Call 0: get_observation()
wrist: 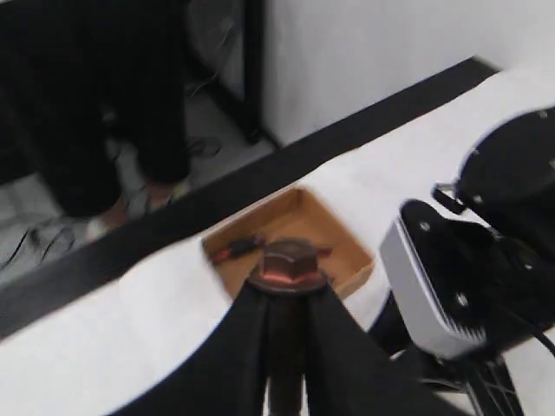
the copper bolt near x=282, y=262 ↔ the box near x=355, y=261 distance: 46 cm.
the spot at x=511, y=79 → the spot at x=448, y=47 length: 13 cm.
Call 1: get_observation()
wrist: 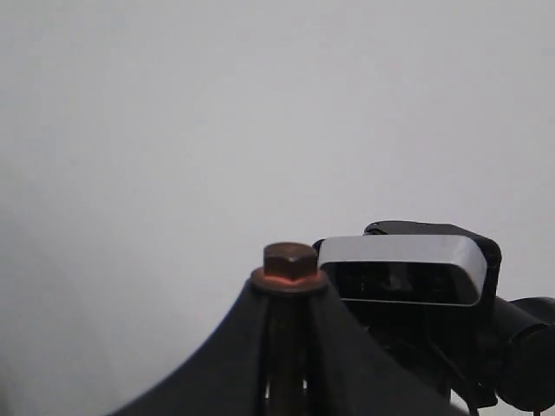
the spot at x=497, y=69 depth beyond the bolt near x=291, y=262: 49 cm.
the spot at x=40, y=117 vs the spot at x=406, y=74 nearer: The spot at x=406, y=74.
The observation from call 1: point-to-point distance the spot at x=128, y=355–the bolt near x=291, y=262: 97 cm.
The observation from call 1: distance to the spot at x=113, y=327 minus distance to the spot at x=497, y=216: 31 cm.
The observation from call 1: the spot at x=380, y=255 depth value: 19 cm.
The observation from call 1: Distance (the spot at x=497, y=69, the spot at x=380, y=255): 52 cm.
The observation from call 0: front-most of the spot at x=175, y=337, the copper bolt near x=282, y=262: The copper bolt near x=282, y=262.
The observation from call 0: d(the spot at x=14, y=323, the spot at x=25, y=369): 7 cm.
